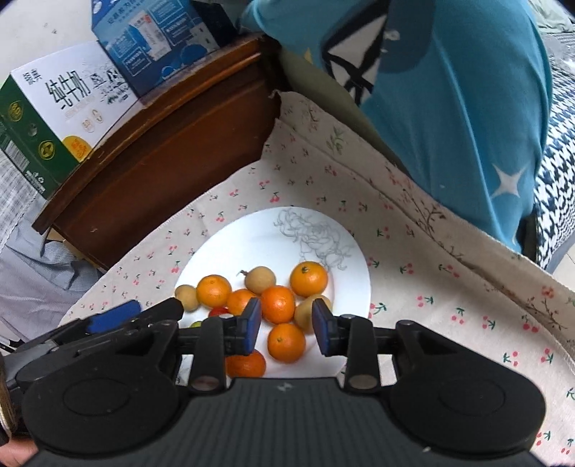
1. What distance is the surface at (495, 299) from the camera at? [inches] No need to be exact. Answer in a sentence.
The range from the camera to the surface at (495, 299) is 6 inches.
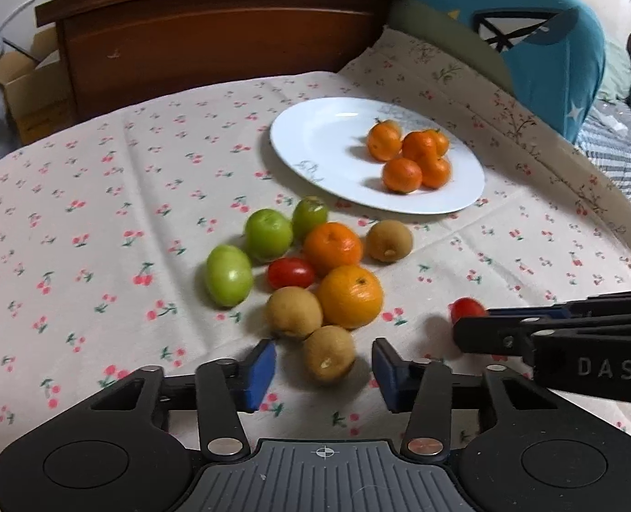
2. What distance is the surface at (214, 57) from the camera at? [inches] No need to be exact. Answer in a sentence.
The range from the camera to the surface at (214, 57) is 15 inches.
